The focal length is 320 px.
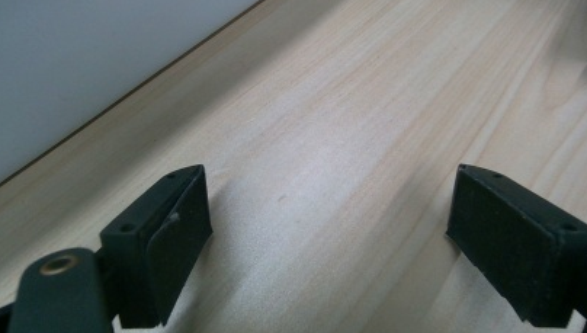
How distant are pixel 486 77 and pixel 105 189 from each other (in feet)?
0.498

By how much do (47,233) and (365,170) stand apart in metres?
0.107

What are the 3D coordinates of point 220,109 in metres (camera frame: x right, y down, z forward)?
(-0.028, -0.022, 0.121)

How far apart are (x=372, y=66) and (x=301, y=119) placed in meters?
0.040

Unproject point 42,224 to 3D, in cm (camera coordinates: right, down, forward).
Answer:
(-8.2, 1.9, 10.3)

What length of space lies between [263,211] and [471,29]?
123mm

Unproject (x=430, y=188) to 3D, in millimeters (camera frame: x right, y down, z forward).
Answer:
(47, 7, 107)

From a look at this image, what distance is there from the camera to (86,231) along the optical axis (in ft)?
0.333

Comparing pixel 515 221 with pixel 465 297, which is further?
pixel 465 297

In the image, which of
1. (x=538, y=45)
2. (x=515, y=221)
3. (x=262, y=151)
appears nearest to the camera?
(x=515, y=221)

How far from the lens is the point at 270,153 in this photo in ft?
0.371

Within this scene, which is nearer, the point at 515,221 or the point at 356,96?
the point at 515,221

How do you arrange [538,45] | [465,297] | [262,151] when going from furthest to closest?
[538,45] > [262,151] > [465,297]

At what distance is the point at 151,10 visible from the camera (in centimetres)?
10.2

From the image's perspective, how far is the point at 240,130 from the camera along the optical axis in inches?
4.62

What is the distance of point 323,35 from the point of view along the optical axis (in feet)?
0.451

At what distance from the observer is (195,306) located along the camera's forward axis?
9.2 cm

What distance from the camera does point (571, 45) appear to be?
0.442 ft

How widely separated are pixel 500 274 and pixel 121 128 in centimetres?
12.7

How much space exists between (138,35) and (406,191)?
0.342ft

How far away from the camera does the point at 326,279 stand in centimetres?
9.5

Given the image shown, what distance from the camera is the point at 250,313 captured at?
0.091m

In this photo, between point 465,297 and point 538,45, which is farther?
point 538,45
